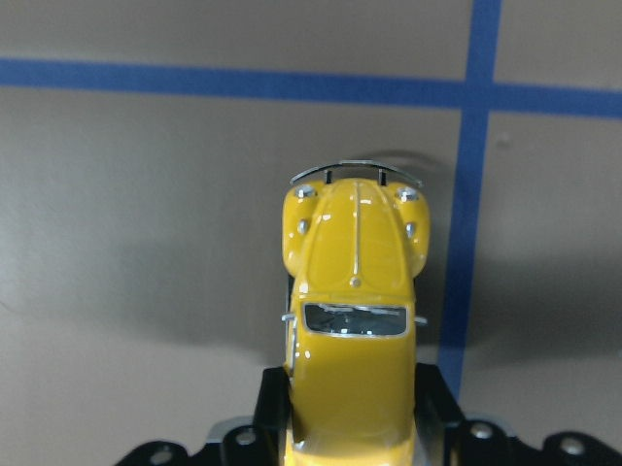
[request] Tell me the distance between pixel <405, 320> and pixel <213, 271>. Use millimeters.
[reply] 80 mm
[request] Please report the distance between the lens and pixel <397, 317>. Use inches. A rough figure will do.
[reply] 5 in
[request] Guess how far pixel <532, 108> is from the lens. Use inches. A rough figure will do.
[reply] 6 in
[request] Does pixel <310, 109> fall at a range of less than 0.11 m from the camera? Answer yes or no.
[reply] no
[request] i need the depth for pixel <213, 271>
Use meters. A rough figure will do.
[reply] 0.18 m
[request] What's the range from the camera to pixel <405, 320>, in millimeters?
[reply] 131 mm
